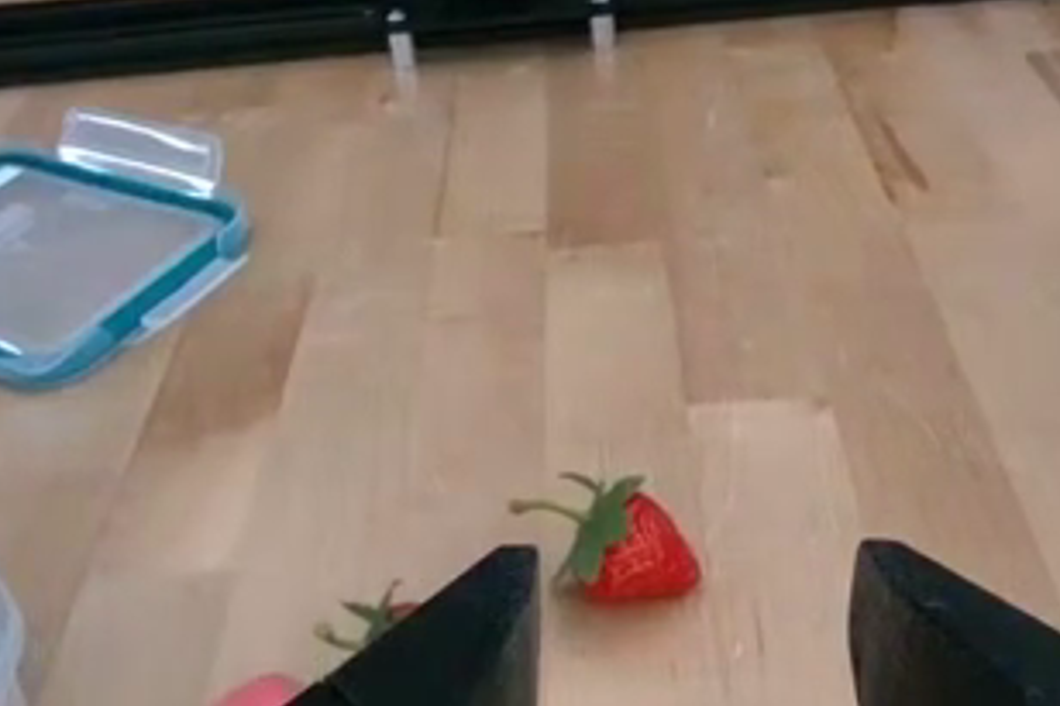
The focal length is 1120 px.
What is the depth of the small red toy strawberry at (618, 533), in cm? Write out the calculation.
Physical span ≈ 3.4 cm
Endpoints: (561, 576), (658, 504)
Span in the image = √((658 - 561)² + (576 - 504)²) = 121 px
Depth = focal length · physical span / span in the image = 1120 · 3.4 / 121 = 31.5 cm
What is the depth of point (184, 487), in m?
0.362
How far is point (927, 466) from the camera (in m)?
0.345
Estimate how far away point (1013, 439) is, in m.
0.351
